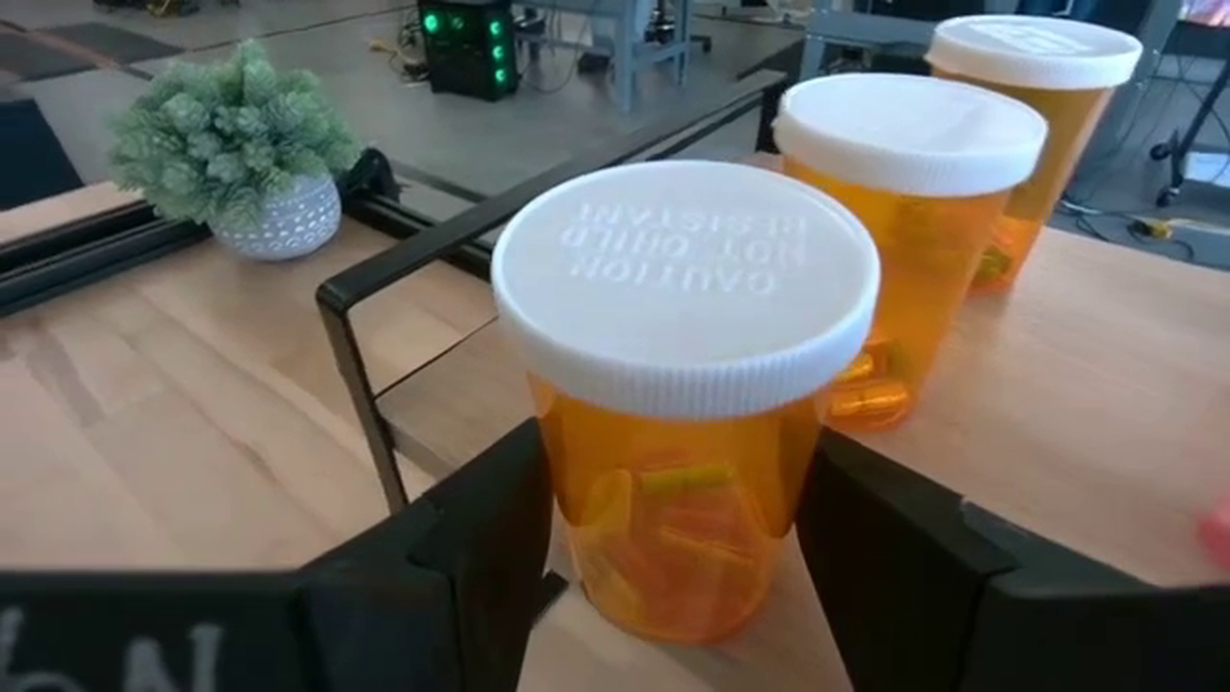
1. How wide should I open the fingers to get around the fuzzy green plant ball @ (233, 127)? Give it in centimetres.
Around 14.1 cm
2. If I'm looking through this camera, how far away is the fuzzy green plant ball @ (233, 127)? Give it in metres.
Around 0.404 m
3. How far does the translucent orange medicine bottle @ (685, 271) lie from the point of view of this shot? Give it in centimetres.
Around 7.4 cm
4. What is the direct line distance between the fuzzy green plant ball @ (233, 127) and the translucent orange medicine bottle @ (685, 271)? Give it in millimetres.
Around 440 mm
